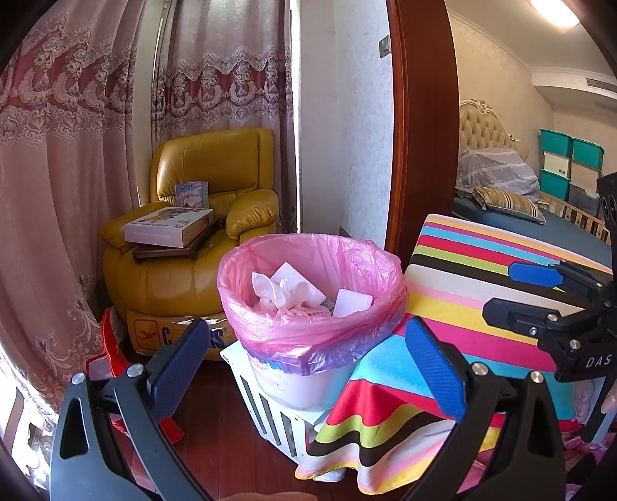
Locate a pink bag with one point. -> (312, 332)
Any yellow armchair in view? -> yes
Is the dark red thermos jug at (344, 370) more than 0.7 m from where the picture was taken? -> I can't find the dark red thermos jug in this picture.
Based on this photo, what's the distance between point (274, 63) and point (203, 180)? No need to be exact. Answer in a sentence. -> distance from point (274, 63) to point (203, 180) is roughly 1.0 m
